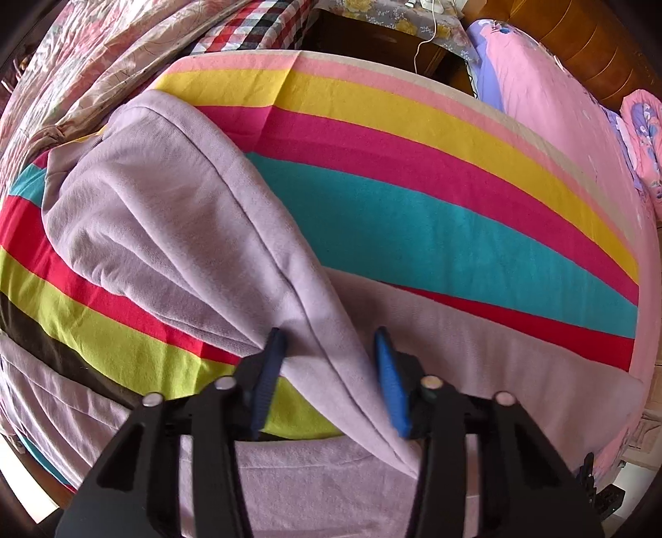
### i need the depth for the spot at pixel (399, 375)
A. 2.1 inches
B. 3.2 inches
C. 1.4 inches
B. 3.2 inches

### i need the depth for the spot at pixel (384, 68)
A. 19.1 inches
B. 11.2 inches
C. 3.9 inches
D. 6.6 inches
D. 6.6 inches

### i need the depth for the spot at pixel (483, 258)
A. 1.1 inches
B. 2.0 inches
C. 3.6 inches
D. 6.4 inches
D. 6.4 inches

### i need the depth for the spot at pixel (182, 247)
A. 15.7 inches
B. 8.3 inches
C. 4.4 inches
C. 4.4 inches

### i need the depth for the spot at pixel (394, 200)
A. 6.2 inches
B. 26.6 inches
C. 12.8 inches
A. 6.2 inches

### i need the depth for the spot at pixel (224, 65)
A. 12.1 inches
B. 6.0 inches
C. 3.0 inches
B. 6.0 inches

